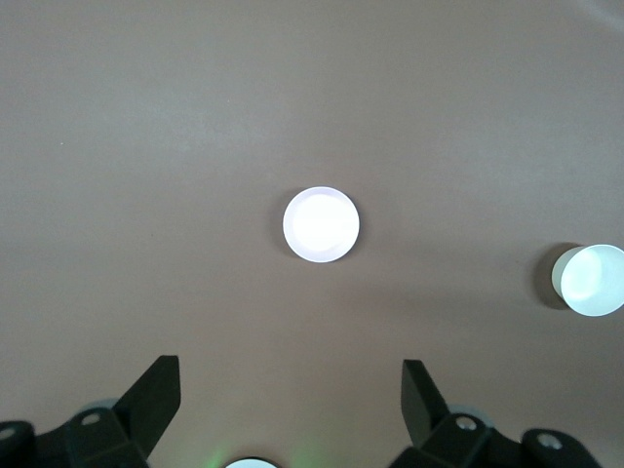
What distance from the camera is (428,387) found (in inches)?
4.99

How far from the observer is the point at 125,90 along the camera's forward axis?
0.61m

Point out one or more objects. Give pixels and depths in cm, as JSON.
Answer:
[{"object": "white bowl", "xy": [592, 280], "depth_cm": 63.5}]

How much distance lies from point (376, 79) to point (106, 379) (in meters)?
0.71

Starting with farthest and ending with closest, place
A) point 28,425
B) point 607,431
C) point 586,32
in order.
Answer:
1. point 607,431
2. point 586,32
3. point 28,425

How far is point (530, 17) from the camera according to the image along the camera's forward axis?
0.59 meters

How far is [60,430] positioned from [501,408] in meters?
0.76

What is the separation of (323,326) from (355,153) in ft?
0.99

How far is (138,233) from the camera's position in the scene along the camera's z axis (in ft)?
2.11

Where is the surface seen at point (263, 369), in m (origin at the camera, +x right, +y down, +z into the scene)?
(-0.093, 0.236, 0.681)

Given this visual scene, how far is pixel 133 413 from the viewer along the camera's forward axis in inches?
4.56

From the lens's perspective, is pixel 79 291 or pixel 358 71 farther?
pixel 79 291

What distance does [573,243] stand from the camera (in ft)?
2.10

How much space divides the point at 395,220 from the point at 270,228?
0.695 feet

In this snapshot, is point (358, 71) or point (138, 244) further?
point (138, 244)

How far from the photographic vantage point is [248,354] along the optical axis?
2.220ft

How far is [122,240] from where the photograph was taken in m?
0.65

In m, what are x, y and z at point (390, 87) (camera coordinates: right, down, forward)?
(0.122, -0.243, 0.607)
